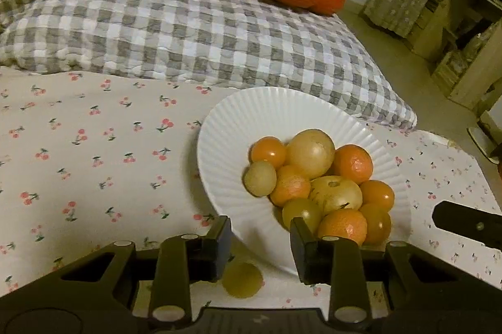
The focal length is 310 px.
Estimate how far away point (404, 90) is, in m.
1.546
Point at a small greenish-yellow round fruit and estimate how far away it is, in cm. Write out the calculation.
Position in the image: (259, 179)
Edge pixels: (259, 160), (259, 196)
Size in pixels = 196 - 160 = 36 px
Real size ≈ 2.9 cm
Depth = focal length · real size / size in pixels = 310 · 2.9 / 36 = 25.0 cm
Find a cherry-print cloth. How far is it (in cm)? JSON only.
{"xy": [54, 168], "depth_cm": 22.7}
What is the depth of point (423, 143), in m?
0.450
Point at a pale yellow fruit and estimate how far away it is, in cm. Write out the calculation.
Position in the image: (309, 151)
Edge pixels: (292, 138), (330, 165)
Size in pixels = √((330 - 292)² + (165 - 138)²) = 47 px
Real size ≈ 4.3 cm
Depth = focal length · real size / size in pixels = 310 · 4.3 / 47 = 28.4 cm
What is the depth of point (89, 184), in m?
0.231
